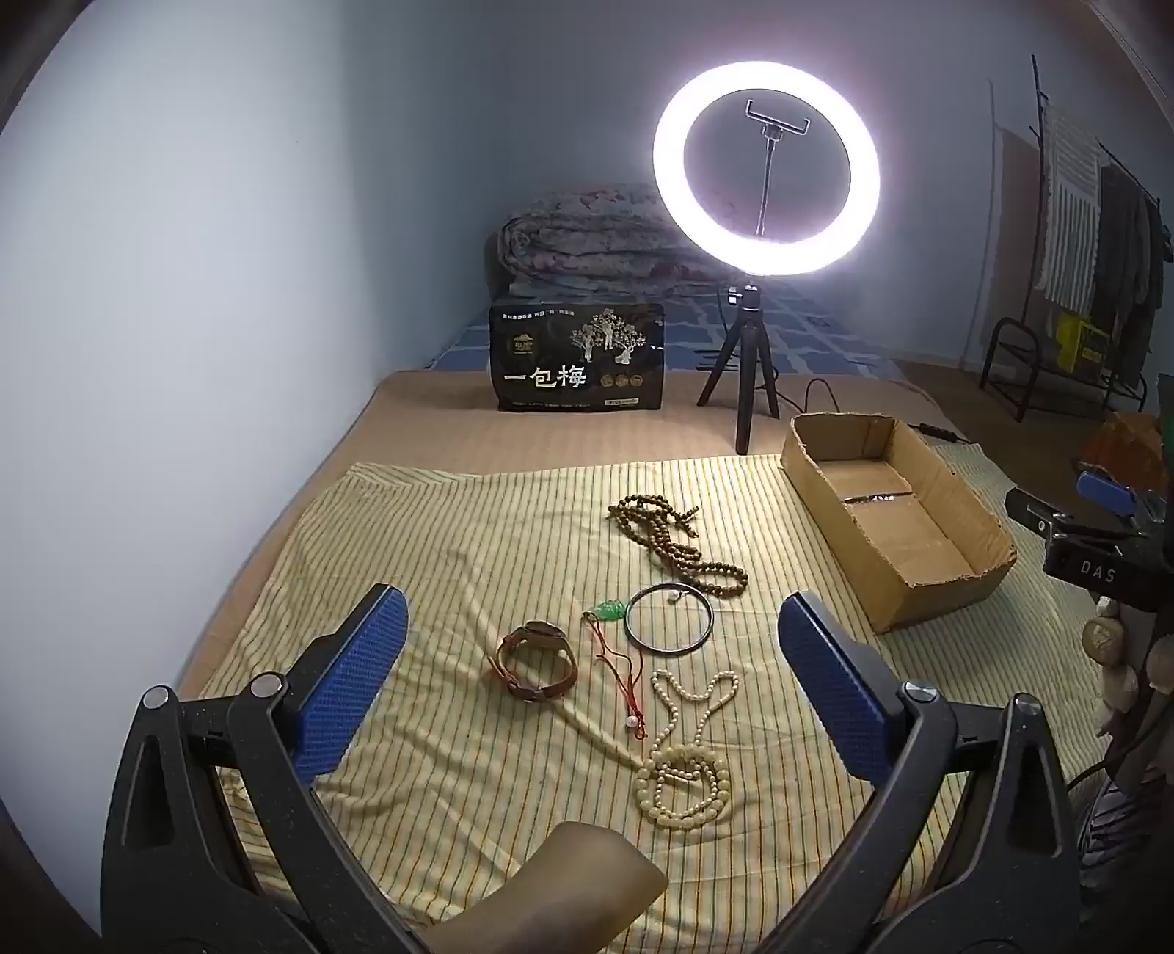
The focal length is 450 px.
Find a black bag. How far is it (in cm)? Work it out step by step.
Location: (577, 357)
Edge pixels: (489, 354), (665, 354)
Size in pixels = 665 - 489 = 176 px
Actual size ~ 23.9 cm
Distance from the camera = focal length * actual size / size in pixels = 450 * 23.9 / 176 = 61.1 cm
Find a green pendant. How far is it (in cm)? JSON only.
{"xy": [611, 609], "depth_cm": 35.0}
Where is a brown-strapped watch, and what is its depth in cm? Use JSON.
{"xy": [536, 658], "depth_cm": 31.6}
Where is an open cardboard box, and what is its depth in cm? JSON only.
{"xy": [897, 519], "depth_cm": 40.7}
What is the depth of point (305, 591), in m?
0.36
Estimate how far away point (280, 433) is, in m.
0.46
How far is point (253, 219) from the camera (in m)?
0.35
